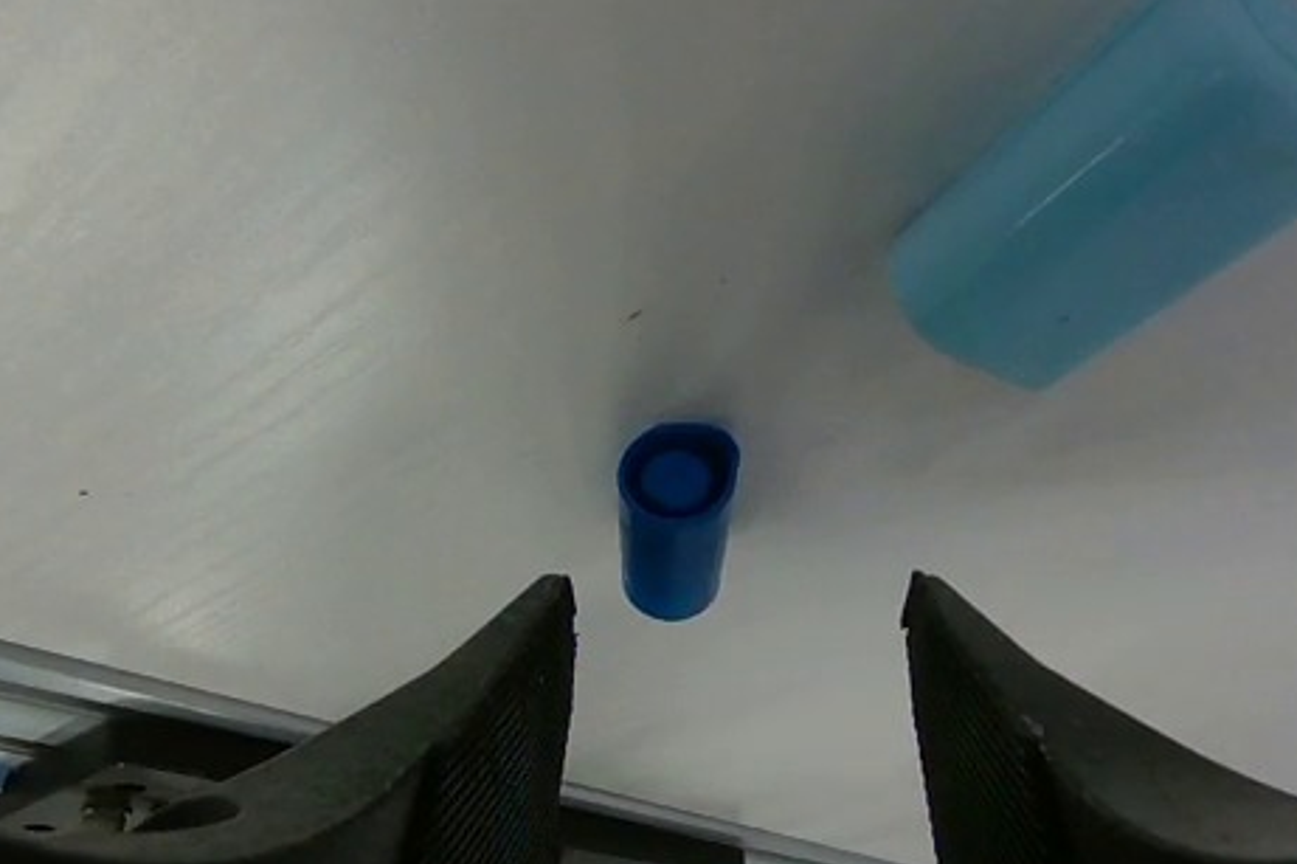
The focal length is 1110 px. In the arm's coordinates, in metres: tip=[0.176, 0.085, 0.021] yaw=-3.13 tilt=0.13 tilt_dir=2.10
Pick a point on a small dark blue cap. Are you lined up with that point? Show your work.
Small dark blue cap: pixel (676, 474)
Spot straight below the gripper: (731, 552)
Offset right in the picture ≈ -0.007 m
Offset up in the picture ≈ 0.012 m
Picture right, in the arm's axes = (cos(yaw), sin(yaw)) = (cos(-3.13), sin(-3.13)) = (-1.000, -0.012)
Picture up, in the arm's axes = (-sin(yaw), cos(yaw)) = (0.012, -1.000)
Move = offset right × picture right + offset up × picture up = -0.007 × (-1.000, -0.012) + 0.012 × (0.012, -1.000) = (0.007, -0.012) m
Target = tip + move = (0.176, 0.085) + (0.007, -0.012) = (0.183, 0.073) m
Length of the move = √(0.007² + (-0.012)²) = 0.014 m
Lined up (within 0.02 m)? 0.014 < 0.02, so yes
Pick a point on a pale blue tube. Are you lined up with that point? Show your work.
Pale blue tube: pixel (1219, 113)
Spot straight below the gripper: (731, 552)
Offset right in the picture ≈ 0.040 m
Offset up in the picture ≈ 0.078 m
Picture right, in the arm's axes = (cos(yaw), sin(yaw)) = (cos(-3.13), sin(-3.13)) = (-1.000, -0.012)
Picture up, in the arm's axes = (-sin(yaw), cos(yaw)) = (0.012, -1.000)
Move = offset right × picture right + offset up × picture up = 0.040 × (-1.000, -0.012) + 0.078 × (0.012, -1.000) = (-0.039, -0.078) m
Target = tip + move = (0.176, 0.085) + (-0.039, -0.078) = (0.137, 0.007) m
Length of the move = √((-0.039)² + (-0.078)²) = 0.087 m
Lined up (within 0.02 m)? 0.087 ≥ 0.02, so no
